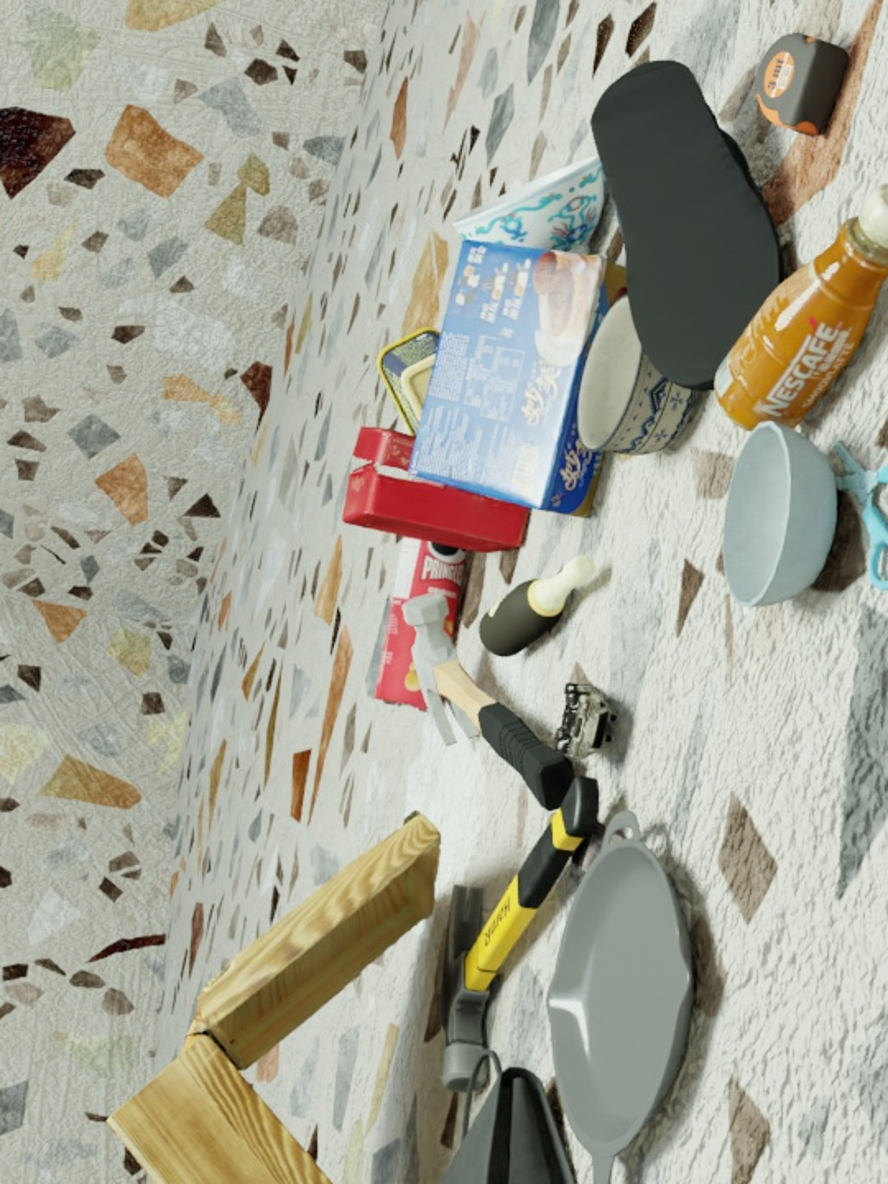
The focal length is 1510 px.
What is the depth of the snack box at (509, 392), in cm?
124.4
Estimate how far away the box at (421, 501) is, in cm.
141.0
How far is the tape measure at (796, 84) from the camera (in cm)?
97.1
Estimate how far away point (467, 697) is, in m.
1.25
